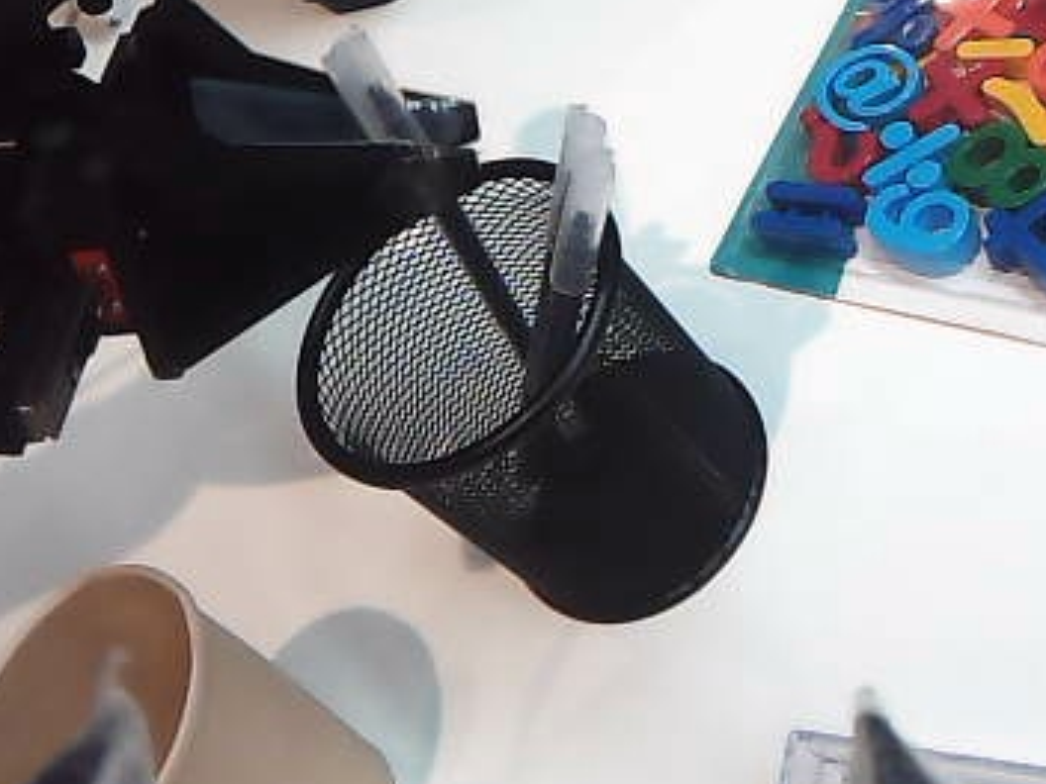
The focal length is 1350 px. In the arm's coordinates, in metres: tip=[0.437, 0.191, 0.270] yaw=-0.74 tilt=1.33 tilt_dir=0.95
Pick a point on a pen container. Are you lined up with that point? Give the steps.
Pen container: pixel (530, 387)
Spot straight below the gripper: below the picture
Offset right in the picture ≈ -0.087 m
Offset up in the picture ≈ 0.150 m
Picture right, in the arm's axes = (cos(yaw), sin(yaw)) = (cos(-0.74), sin(-0.74)) = (0.738, -0.674)
Picture up, in the arm's axes = (-sin(yaw), cos(yaw)) = (0.674, 0.738)
Move = offset right × picture right + offset up × picture up = -0.087 × (0.738, -0.674) + 0.150 × (0.674, 0.738) = (0.037, 0.169) m
New position = tip + move = (0.437, 0.191) + (0.037, 0.169) = (0.474, 0.360) m
Length of the move = √(0.037² + 0.169²) = 0.173 m
Lined up (within 0.02 m)? 0.173 ≥ 0.02, so no
